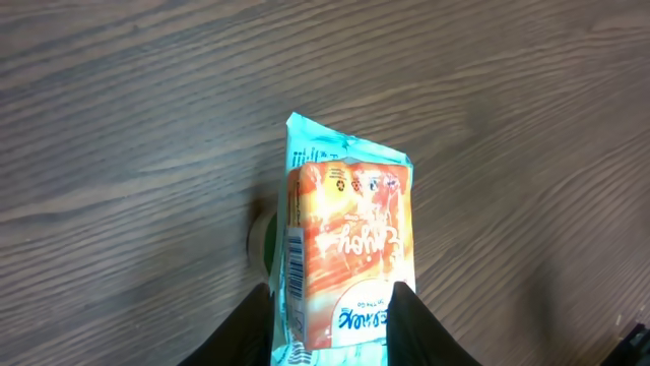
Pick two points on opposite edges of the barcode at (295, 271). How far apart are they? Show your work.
Physical size ~ 2.6 cm
Edges: (295, 235), (296, 297)
Apparent size = sqrt((296 - 295)**2 + (297 - 235)**2) = 62 px
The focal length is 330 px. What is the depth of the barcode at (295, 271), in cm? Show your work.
Distance from the camera = focal length * physical size / apparent size = 330 * 2.6 / 62 = 13.8 cm
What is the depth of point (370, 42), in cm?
31.4
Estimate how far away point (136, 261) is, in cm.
22.1
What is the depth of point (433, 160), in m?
0.323
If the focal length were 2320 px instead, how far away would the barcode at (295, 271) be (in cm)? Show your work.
Distance from the camera = focal length * physical size / apparent size = 2320 * 2.6 / 62 = 97.3 cm
